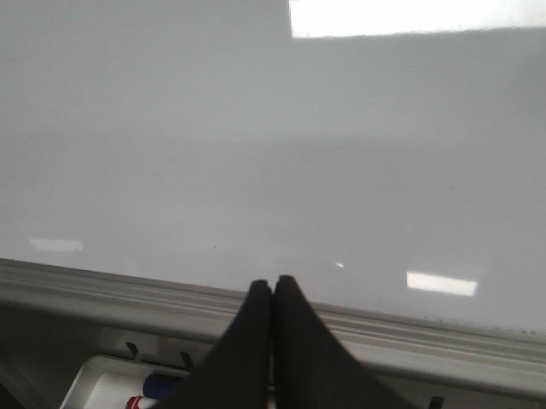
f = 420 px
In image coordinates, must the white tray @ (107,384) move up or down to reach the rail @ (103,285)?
up
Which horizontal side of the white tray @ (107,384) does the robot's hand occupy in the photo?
right
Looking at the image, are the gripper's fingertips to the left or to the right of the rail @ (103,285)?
right
